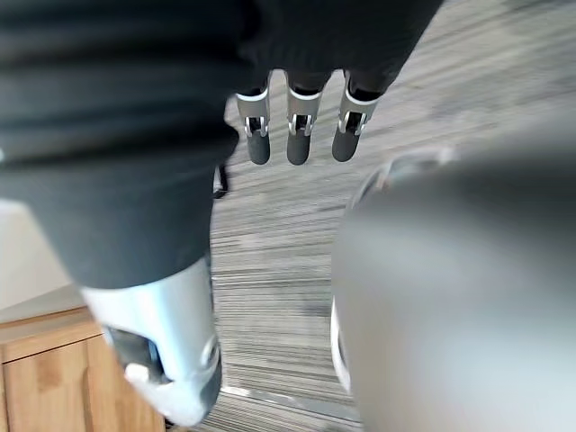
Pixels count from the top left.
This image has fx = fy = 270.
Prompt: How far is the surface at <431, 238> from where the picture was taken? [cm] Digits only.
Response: 13.1

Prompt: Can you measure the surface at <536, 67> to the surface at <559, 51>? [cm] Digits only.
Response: 3.6

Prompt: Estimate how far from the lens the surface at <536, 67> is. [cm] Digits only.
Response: 47.3

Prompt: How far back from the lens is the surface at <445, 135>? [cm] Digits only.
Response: 52.5

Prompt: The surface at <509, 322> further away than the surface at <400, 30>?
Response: yes

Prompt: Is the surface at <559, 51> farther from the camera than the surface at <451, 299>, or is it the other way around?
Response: surface at <559, 51>

